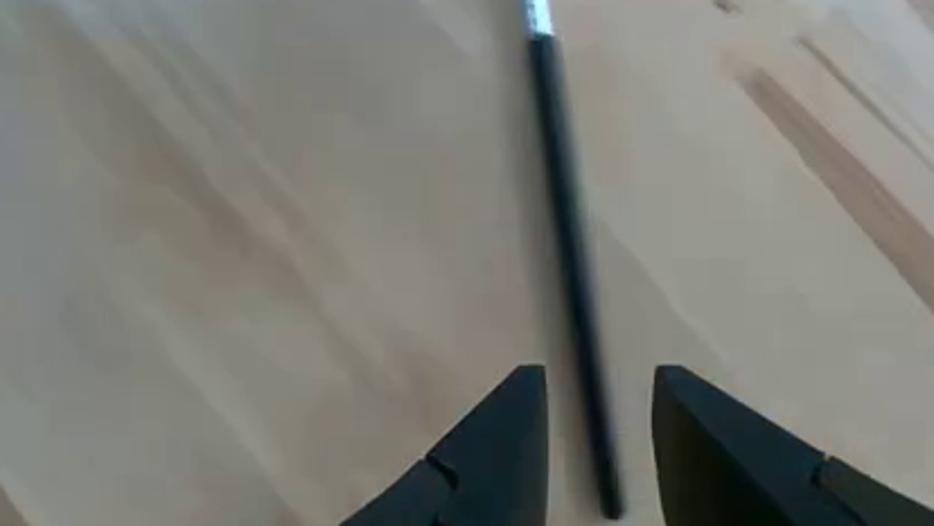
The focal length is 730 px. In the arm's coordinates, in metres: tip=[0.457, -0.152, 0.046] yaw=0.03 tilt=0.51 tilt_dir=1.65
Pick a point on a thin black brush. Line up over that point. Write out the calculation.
Thin black brush: at (560, 177)
Going straight down, the gripper lands at: (597, 386)
Gap right in the image ≈ -0.008 m
Gap up in the image ≈ 0.044 m
Image right, in the arm's axes = (cos(yaw), sin(yaw)) = (cos(0.03), sin(0.03)) = (1.000, 0.030)
Image up, in the arm's axes = (-sin(yaw), cos(yaw)) = (-0.030, 1.000)
Move = gap right * image right + gap up * image up = -0.008 * (1.000, 0.030) + 0.044 * (-0.030, 1.000) = (-0.009, 0.044) m
Target = tip + move = (0.457, -0.152) + (-0.009, 0.044) = (0.448, -0.108) m
Length of the move = sqrt((-0.009)^2 + 0.044^2) = 0.045 m
Lined up before moving (within 0.02 m)? 0.045 >= 0.02, so no
